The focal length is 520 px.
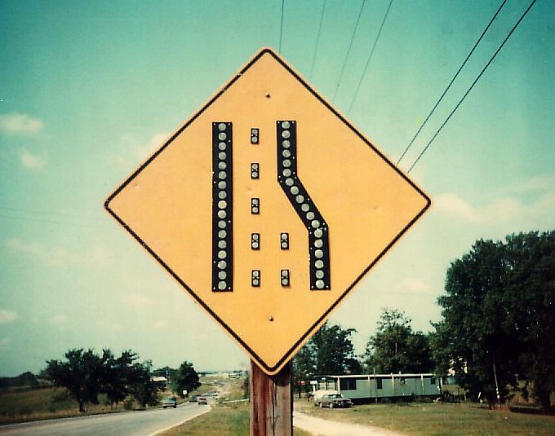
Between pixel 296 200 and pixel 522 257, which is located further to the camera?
pixel 522 257

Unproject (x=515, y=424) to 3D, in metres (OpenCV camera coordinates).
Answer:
(14.50, 12.58, 31.42)

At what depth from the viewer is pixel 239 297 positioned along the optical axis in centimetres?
217

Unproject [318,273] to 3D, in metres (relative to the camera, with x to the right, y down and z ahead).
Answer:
(0.18, 0.24, 2.21)

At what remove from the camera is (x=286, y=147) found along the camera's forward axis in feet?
7.88

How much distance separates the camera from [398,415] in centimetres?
3638

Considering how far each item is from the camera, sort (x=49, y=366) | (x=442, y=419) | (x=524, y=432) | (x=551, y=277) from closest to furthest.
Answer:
(x=524, y=432) < (x=442, y=419) < (x=551, y=277) < (x=49, y=366)

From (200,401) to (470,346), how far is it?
4571 cm

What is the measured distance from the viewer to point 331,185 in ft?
7.73

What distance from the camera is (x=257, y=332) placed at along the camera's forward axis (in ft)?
7.04

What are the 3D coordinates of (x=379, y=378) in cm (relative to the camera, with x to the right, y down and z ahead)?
(986, 1548, 4966)

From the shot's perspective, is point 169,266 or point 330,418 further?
point 330,418

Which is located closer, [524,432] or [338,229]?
[338,229]

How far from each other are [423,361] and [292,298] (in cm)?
5904

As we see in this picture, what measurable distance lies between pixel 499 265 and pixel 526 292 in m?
3.92

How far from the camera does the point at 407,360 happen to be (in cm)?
5603

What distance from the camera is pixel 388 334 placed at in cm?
5728

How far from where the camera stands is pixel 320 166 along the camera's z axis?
7.84 ft

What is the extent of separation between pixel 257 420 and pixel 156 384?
72372 mm

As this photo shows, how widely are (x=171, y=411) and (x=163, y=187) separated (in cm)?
5544

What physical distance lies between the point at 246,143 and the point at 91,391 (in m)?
57.4

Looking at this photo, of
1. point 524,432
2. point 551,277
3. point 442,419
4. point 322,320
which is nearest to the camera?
point 322,320

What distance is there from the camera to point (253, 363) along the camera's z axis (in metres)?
2.17
